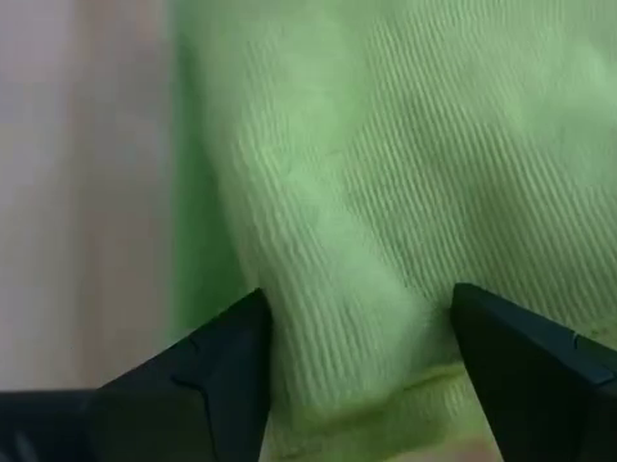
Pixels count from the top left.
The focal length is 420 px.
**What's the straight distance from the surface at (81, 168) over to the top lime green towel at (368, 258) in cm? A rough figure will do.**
12

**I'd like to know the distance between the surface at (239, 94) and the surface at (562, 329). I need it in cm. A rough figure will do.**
10

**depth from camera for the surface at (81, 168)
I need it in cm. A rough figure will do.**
16

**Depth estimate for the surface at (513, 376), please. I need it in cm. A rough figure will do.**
8

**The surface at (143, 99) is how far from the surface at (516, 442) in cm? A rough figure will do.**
17

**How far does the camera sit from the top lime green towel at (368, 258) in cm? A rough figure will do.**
11

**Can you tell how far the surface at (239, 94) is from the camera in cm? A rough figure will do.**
12

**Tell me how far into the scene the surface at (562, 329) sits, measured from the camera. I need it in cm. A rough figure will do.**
8

